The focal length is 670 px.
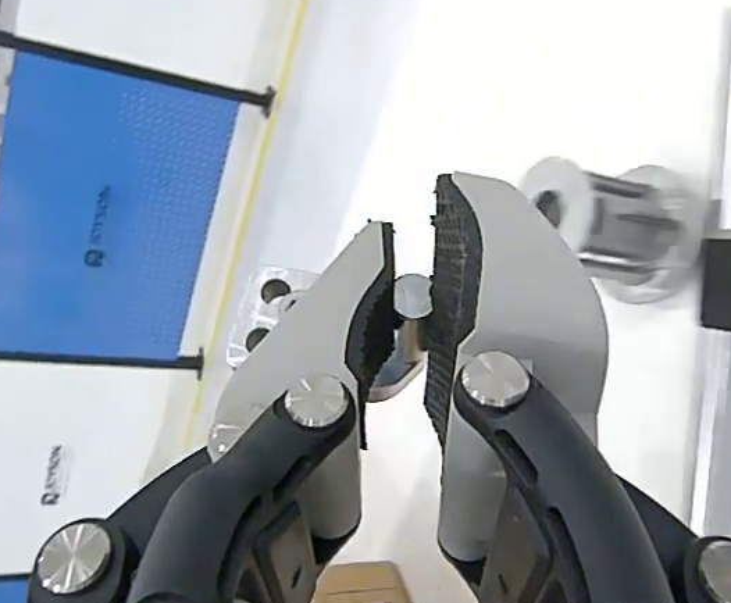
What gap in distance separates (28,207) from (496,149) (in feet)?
9.768

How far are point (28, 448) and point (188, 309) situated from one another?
0.956 metres

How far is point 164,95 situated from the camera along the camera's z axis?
9.376ft

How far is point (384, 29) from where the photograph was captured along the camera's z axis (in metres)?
2.066

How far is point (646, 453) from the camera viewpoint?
0.878 feet

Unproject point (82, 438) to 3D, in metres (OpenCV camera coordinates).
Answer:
(-1.396, 0.657, 3.458)

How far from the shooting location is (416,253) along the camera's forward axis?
455 mm

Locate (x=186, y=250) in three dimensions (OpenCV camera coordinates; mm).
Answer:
(-885, -248, 3277)

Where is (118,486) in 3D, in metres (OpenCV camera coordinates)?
(-1.281, 0.939, 3.650)

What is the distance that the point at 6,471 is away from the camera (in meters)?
3.371

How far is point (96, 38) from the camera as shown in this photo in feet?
8.686

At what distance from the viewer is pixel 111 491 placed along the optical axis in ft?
11.947

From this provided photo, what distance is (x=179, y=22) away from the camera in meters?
2.719

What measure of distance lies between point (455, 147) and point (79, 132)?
278.3 centimetres

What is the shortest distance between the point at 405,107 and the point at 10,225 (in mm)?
2896

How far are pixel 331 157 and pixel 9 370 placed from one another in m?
1.860

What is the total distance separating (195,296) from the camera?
3416 millimetres
